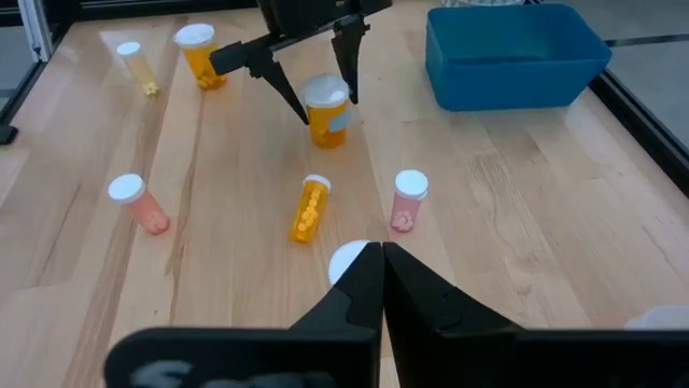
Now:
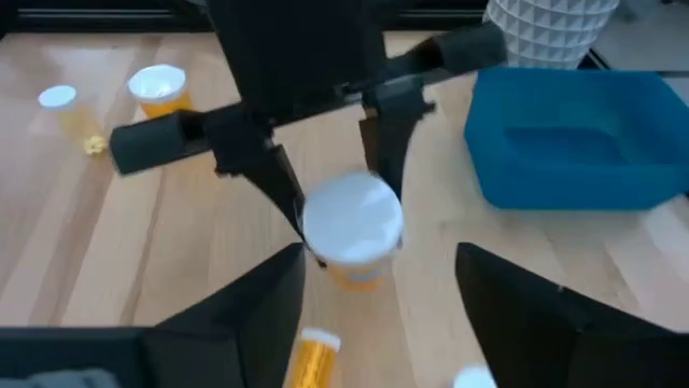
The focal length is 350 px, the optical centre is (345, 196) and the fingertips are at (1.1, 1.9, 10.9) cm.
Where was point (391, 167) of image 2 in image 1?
[350, 60]
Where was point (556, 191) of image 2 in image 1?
[487, 90]
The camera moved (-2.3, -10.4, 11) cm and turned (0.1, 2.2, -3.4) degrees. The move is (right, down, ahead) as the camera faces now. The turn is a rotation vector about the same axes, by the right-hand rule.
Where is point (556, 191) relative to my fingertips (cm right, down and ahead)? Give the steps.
Match in image 1: (487, 90)
Lens distortion: small
Without the rotation = (487, 90) rotated by (-0.1, -2.2, 3.4) degrees = (477, 100)
Shift in y = 100 - 191 = -91 px
Pixels from centre = 100 - 196 = -96 px
Depth = (focal length * move down - pixels from centre * move ahead) / shift = (350 * (-10.4) - (-96) * 11) / (-91) = (-3640 - (-1056)) / (-91) = -2584 / (-91) = 28.4 cm
Right of the camera ≈ 17.3 cm
Down from the camera ≈ -0.4 cm
Offset = (right, down, depth) - fingertips = (17.3, -0.4, 28.4) - (1.1, 1.9, 10.9) = (16.2, -2.3, 17.5) cm
Between the fingers? no
